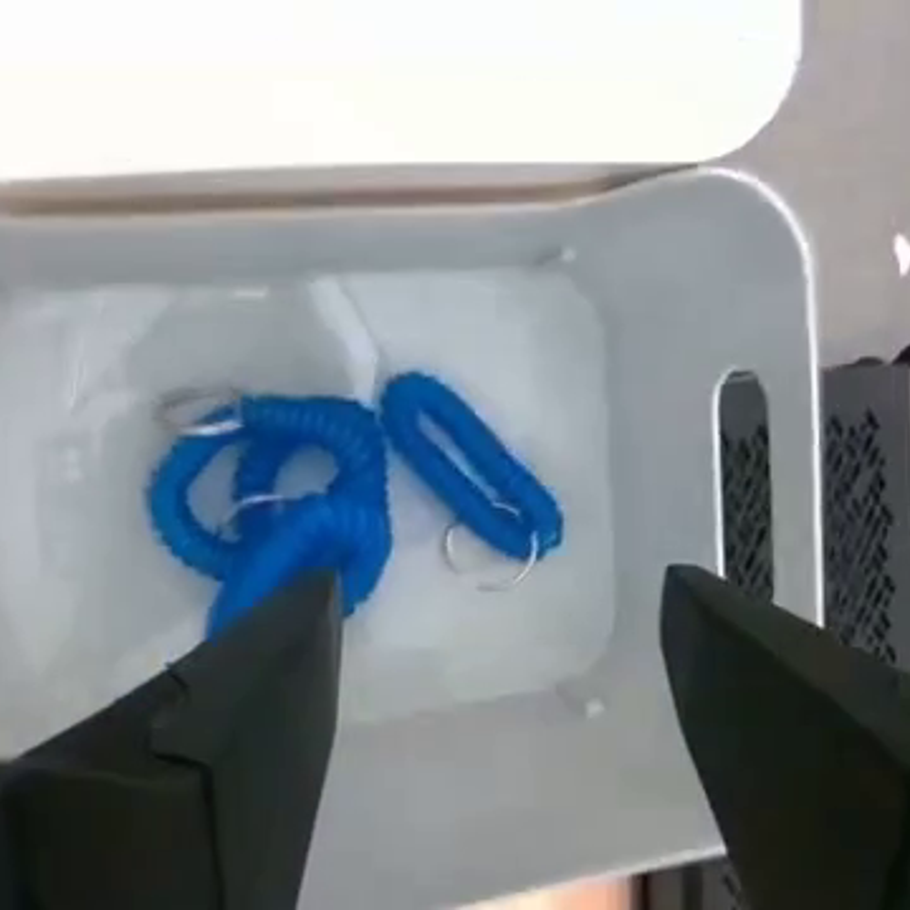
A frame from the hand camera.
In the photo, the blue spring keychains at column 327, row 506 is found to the left of the gripper.
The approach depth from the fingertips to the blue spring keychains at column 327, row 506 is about 8 centimeters.
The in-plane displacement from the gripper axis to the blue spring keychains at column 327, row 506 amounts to 3 centimeters to the left and 2 centimeters down.
